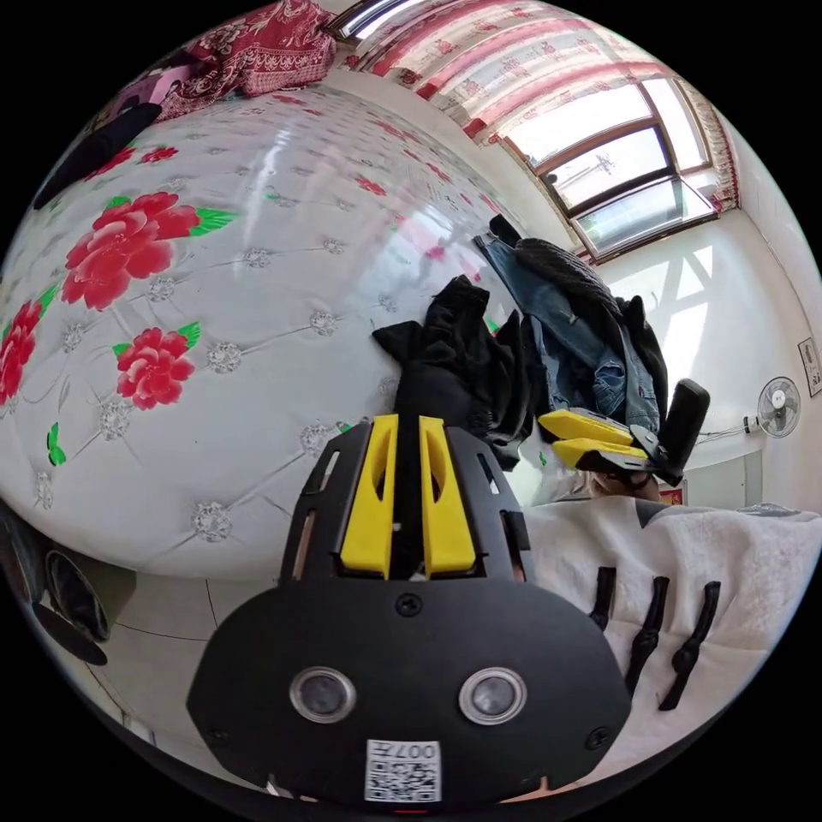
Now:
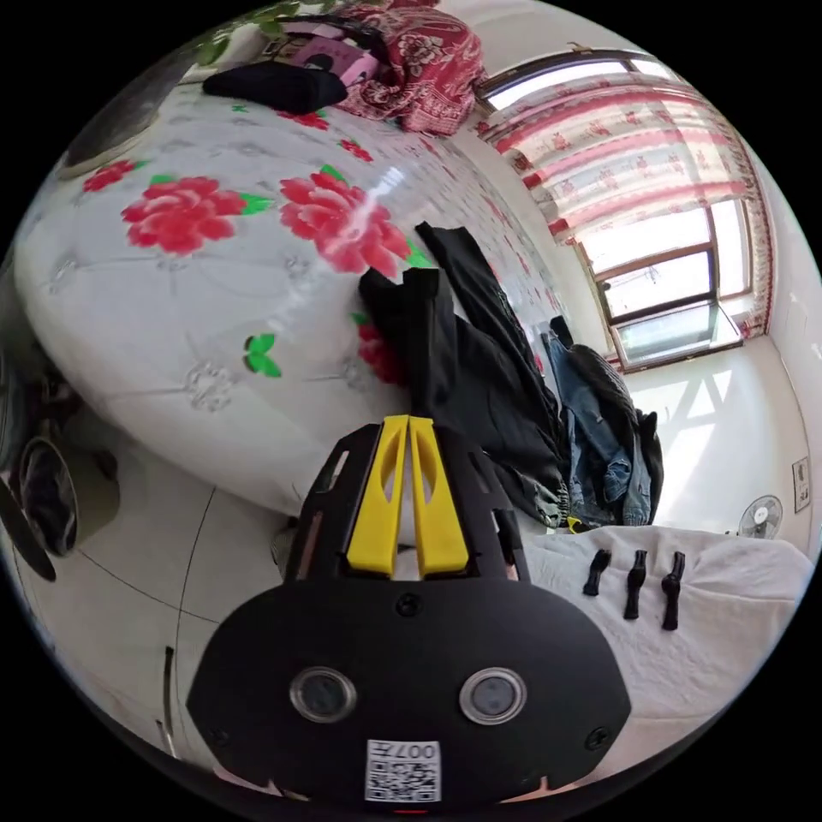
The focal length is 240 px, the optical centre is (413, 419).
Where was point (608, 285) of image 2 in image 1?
[554, 176]
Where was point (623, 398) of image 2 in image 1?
[596, 288]
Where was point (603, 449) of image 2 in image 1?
[585, 353]
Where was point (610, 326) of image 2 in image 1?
[569, 219]
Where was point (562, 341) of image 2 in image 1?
[506, 240]
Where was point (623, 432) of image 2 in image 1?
[606, 328]
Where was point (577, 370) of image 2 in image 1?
[531, 268]
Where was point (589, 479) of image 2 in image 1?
[577, 392]
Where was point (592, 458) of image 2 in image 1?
[575, 367]
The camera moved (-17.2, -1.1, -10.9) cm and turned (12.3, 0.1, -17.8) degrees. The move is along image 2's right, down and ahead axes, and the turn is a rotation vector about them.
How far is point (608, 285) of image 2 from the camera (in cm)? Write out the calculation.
In image 1: (554, 176)
Lens distortion: too large to triangulate
Depth ≈ 169.4 cm
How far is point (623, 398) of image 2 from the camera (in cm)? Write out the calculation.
In image 1: (596, 288)
Lens distortion: too large to triangulate
Depth ≈ 75.7 cm
